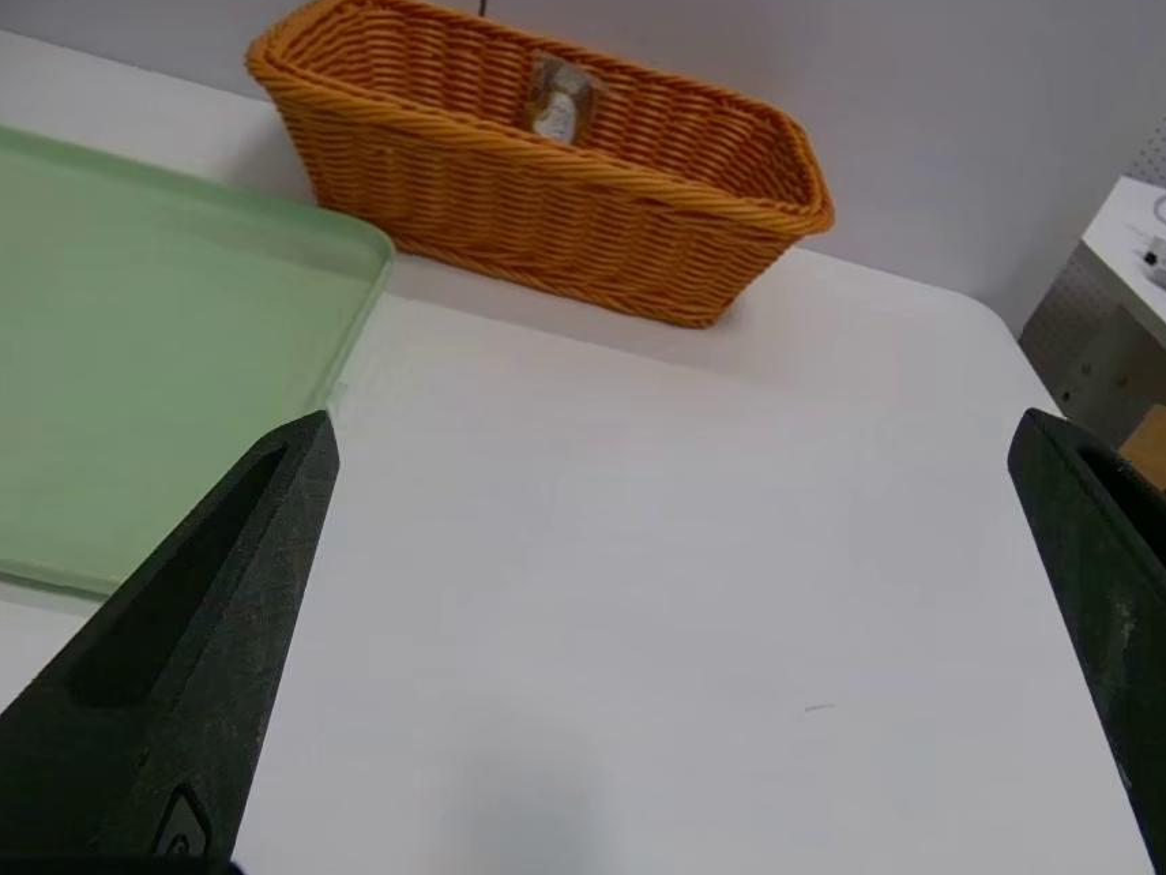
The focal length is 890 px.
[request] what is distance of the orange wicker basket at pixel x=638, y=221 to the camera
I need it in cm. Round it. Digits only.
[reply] 44
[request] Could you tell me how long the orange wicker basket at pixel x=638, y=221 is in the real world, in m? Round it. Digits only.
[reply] 0.26
